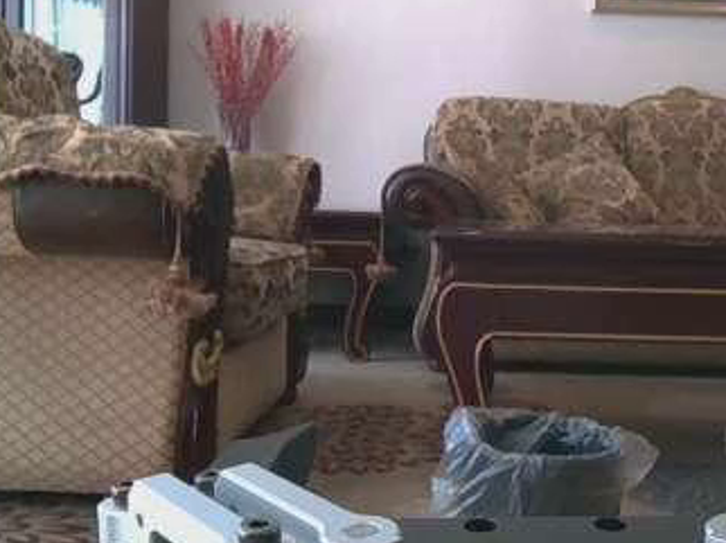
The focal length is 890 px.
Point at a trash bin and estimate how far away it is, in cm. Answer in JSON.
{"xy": [512, 460], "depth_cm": 104.9}
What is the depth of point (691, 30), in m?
3.64
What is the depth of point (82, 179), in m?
1.30
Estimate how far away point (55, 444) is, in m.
1.44
